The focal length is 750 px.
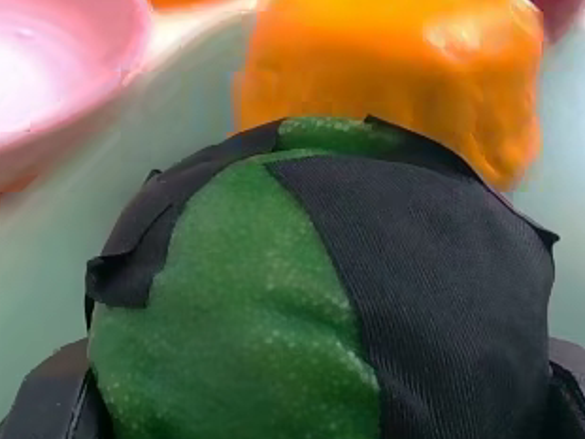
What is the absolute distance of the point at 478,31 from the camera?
0.151 meters

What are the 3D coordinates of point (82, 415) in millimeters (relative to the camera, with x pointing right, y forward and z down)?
(-21, 72, 20)

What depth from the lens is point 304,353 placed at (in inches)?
2.66

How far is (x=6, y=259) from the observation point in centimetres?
16.7

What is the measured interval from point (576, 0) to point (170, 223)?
0.204 m

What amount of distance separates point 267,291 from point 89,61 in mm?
200

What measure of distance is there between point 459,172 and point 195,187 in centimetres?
3.2

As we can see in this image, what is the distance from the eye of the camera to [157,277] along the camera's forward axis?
0.249ft

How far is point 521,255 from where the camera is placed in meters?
0.083

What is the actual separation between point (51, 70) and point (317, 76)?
0.434 feet

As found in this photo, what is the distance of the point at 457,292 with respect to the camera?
76mm

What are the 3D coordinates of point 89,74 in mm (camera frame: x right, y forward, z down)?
(-66, 243, -47)

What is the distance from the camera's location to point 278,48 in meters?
0.157

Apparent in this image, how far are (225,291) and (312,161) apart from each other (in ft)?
0.064

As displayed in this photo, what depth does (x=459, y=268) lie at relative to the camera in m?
0.078

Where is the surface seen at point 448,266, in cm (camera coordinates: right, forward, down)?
(1.6, 7.7, 0.5)

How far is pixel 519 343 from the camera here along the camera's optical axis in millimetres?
77

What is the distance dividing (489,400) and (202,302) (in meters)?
0.029

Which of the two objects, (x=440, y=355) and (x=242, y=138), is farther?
(x=242, y=138)
